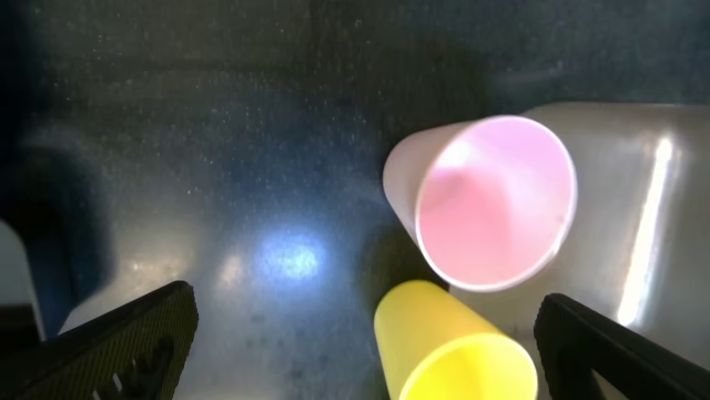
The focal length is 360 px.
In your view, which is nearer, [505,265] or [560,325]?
[560,325]

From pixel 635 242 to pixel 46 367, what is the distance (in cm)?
37.7

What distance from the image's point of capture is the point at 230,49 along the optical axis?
0.190 m

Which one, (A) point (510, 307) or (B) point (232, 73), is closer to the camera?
(B) point (232, 73)

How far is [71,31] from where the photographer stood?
172 millimetres

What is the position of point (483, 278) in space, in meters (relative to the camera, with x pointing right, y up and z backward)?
(0.072, -0.041, -0.192)

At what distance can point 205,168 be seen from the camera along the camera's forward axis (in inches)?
7.86

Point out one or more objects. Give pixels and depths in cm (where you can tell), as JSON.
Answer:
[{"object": "yellow cup", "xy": [455, 340], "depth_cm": 17.2}, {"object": "pink cup", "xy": [487, 200]}]

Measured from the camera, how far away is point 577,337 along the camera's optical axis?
7.4 centimetres

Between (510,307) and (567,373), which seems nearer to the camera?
(567,373)

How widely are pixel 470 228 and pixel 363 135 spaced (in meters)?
0.087

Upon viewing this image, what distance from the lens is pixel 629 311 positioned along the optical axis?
0.315 metres

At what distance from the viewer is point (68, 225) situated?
18.8 cm

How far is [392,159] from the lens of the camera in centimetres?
21.8

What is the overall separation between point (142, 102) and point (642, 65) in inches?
13.20

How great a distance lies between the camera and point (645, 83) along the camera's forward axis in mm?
265

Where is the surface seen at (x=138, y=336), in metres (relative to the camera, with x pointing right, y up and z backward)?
(-0.048, -0.031, -0.082)

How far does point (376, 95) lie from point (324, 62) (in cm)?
3.6
